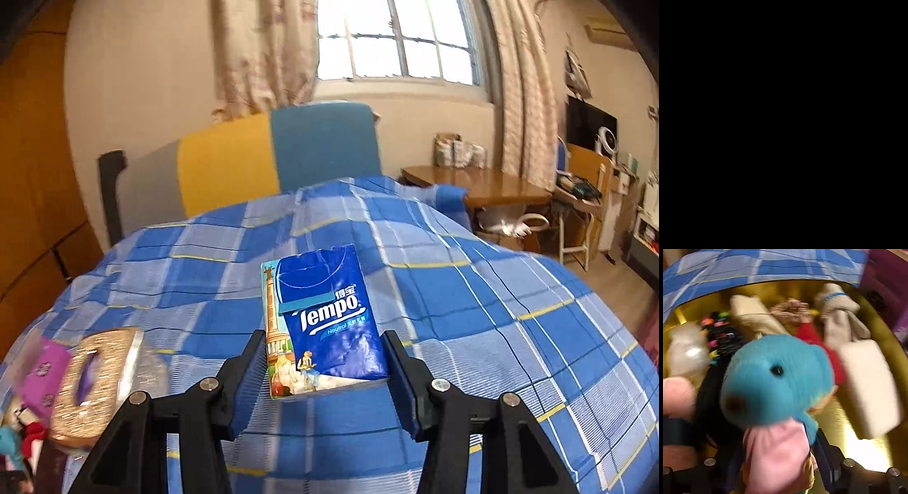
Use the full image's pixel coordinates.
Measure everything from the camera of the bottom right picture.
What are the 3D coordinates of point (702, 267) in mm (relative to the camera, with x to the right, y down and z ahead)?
(-263, -357, 393)

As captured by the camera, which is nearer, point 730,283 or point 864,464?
point 864,464

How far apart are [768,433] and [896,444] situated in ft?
0.49

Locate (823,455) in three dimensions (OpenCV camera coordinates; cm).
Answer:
(2.3, 4.8, 8.1)

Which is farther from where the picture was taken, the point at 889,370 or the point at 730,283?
the point at 730,283

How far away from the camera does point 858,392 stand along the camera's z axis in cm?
13.4

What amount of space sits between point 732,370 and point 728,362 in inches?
2.77

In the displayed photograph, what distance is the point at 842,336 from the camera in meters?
0.18

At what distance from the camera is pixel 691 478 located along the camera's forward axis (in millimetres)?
58

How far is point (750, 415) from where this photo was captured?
0.09 m

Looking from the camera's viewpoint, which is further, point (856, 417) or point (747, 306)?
point (747, 306)

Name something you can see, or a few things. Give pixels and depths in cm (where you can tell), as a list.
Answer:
- pink slipper [672, 403]: 12.2 cm
- purple box [899, 285]
- blue plush bear [776, 387]: 8.7 cm
- gold tray [870, 446]: 13.4 cm
- white striped sock [839, 311]: 18.7 cm

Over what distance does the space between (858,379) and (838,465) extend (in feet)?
0.29

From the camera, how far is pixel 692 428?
0.12 meters

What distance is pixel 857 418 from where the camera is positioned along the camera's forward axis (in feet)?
0.45

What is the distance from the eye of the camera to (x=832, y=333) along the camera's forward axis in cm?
18.4

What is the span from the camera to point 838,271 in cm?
35.7

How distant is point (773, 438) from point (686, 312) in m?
0.23
